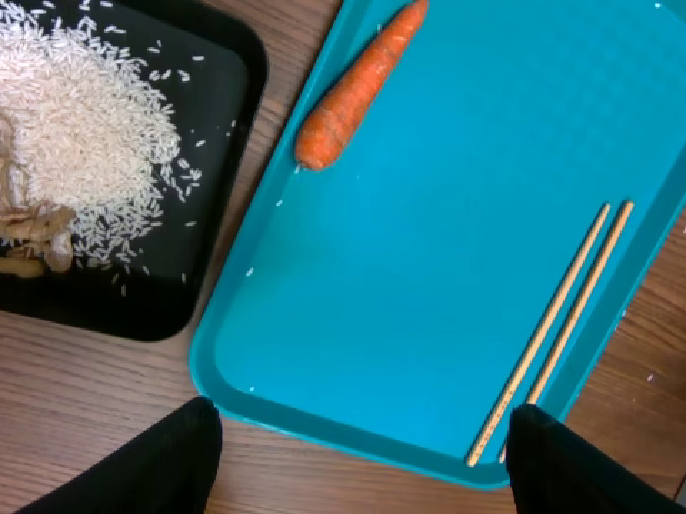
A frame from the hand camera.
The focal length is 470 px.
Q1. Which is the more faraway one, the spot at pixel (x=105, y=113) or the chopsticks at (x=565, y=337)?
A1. the chopsticks at (x=565, y=337)

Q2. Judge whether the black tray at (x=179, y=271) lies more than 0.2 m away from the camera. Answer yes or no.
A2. yes

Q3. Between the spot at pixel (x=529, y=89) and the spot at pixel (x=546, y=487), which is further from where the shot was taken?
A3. the spot at pixel (x=529, y=89)

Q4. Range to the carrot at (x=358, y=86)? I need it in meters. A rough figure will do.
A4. 0.28 m

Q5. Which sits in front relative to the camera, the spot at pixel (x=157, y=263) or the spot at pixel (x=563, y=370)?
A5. the spot at pixel (x=157, y=263)

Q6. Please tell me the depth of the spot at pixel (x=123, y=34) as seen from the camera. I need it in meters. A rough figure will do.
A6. 0.27 m

